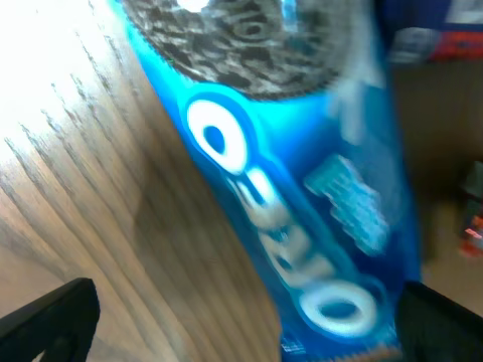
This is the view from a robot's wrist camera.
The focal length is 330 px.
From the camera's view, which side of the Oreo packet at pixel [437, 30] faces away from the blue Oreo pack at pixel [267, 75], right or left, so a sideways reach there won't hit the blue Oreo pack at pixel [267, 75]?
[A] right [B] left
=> A
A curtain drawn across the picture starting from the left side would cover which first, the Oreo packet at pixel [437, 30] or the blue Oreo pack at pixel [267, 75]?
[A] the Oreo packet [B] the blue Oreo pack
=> B
